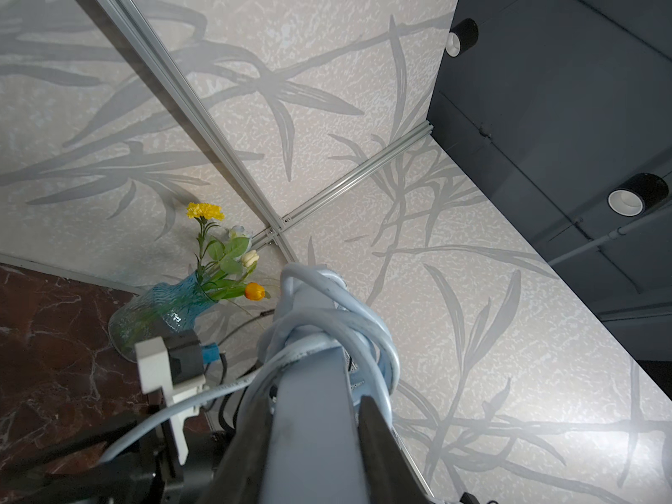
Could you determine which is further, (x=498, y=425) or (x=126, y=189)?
(x=498, y=425)

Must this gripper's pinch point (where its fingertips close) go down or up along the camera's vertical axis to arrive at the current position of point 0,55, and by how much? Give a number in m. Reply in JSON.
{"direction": "up", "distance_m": 0.250}

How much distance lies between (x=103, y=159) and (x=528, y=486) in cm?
105.6

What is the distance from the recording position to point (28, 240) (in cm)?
44.5

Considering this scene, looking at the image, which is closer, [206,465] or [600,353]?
[206,465]

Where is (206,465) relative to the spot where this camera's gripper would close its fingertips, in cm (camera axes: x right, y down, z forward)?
(-10.4, 12.2, 13.9)

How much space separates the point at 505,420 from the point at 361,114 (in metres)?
0.783

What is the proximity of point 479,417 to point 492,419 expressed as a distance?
3.0 cm

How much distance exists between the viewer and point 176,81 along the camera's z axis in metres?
0.374

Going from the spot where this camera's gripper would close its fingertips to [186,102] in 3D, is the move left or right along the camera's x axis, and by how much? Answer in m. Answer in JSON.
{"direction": "left", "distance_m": 0.215}

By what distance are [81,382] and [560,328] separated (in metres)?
1.030

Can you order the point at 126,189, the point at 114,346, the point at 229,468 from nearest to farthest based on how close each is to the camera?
the point at 229,468 < the point at 126,189 < the point at 114,346

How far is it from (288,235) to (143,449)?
0.718 meters

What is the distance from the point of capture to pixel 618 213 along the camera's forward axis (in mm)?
1761

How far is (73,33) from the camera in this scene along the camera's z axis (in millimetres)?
300

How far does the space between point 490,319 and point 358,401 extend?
795 mm

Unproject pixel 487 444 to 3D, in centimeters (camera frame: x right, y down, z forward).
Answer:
(35.7, 42.8, 70.2)

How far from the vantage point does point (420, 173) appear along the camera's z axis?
91.4 centimetres

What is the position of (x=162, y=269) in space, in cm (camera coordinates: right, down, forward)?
(-47.0, 4.4, 72.7)

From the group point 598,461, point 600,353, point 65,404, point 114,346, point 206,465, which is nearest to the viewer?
point 206,465

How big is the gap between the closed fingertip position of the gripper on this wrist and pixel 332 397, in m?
0.017

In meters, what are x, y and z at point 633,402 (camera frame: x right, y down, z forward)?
(0.678, 0.324, 0.700)

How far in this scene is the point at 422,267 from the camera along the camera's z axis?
83.3 centimetres

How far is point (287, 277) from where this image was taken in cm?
13.5

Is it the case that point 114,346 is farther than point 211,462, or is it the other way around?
point 114,346

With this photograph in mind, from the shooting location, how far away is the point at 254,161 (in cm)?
62.9

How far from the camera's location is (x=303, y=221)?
2.976 ft
